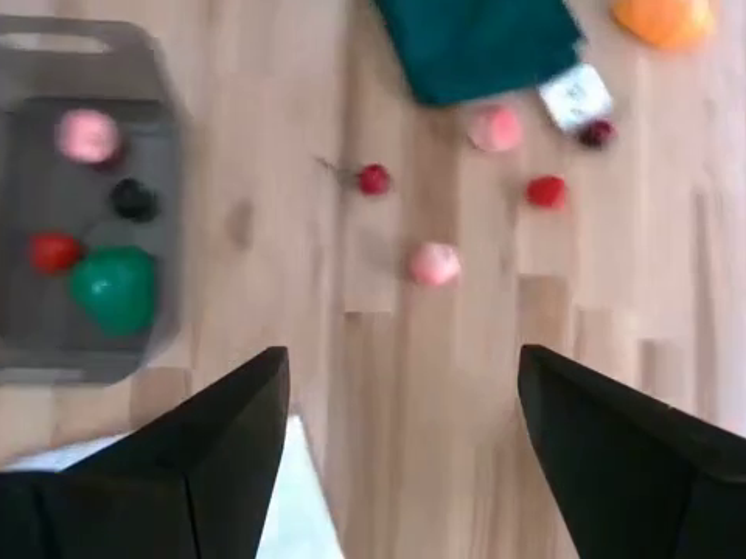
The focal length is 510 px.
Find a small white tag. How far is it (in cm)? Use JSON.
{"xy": [575, 95], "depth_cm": 36.7}
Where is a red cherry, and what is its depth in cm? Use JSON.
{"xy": [53, 249], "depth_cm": 31.7}
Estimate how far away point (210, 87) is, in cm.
35.5
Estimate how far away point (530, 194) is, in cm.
35.7
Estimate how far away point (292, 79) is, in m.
0.360
